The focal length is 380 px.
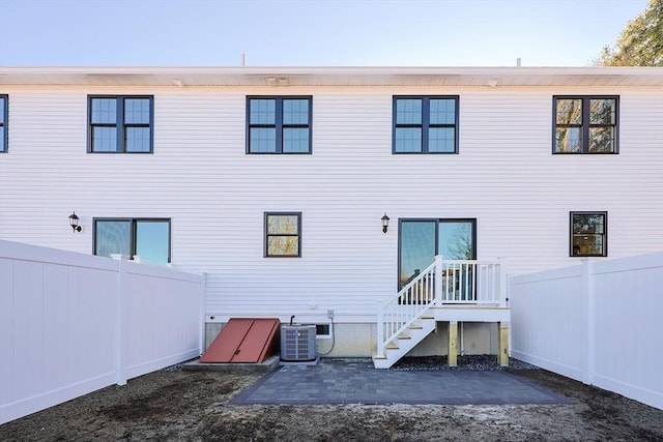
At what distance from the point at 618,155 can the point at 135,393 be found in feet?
31.6

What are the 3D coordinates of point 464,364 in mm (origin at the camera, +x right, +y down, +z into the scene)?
(2422, 2620, 6840)

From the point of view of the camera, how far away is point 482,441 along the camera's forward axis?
3.55 m

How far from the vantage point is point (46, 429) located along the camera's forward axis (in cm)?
378

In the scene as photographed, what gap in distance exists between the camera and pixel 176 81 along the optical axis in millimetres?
7629

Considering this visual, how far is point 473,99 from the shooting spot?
309 inches

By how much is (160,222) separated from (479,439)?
6.84m

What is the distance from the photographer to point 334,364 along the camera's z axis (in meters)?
6.85

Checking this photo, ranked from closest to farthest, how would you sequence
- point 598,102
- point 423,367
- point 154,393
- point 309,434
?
point 309,434 → point 154,393 → point 423,367 → point 598,102

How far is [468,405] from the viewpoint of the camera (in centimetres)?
458

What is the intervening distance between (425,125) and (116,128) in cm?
646

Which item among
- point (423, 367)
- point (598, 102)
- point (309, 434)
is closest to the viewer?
point (309, 434)

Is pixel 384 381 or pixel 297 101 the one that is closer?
pixel 384 381

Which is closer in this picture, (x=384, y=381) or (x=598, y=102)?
(x=384, y=381)

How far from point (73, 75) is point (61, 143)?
4.63ft

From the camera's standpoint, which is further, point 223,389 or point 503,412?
point 223,389

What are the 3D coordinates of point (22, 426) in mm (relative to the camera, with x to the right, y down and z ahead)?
(-3118, 2079, 3791)

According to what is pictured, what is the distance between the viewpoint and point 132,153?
25.6 feet

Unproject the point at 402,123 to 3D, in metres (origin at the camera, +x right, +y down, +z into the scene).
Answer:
(1.48, -2.04, 7.87)

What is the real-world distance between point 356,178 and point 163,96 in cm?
442

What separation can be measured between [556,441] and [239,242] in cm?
604

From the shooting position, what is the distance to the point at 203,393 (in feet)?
16.6

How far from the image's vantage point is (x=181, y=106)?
7910 mm
